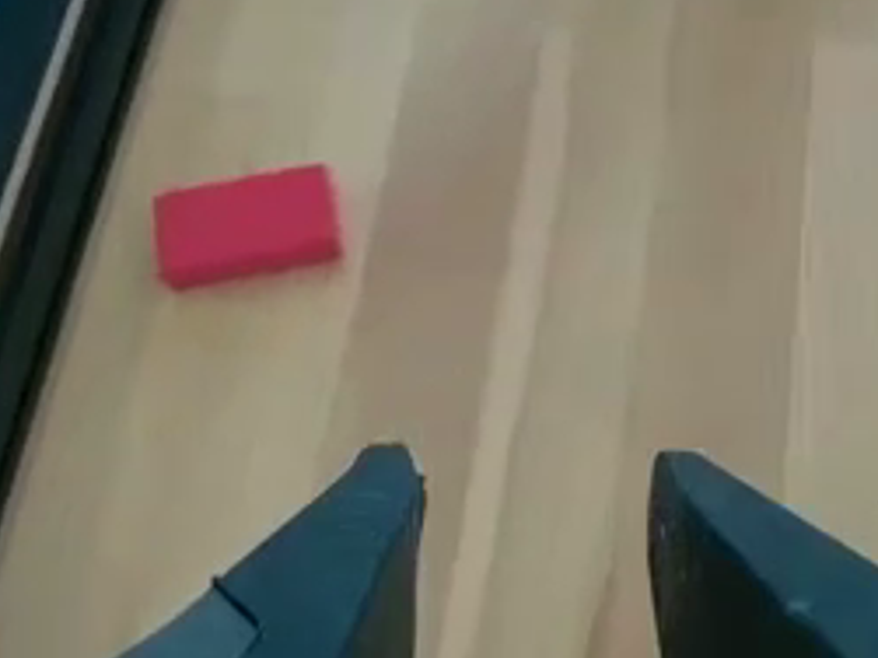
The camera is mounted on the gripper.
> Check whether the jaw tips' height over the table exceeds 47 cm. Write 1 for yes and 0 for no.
0
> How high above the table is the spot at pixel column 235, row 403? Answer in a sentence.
Relative to the table, the height of the spot at pixel column 235, row 403 is 0.0 cm.
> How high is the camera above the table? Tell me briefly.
The lens's height over the table is 34.5 cm.
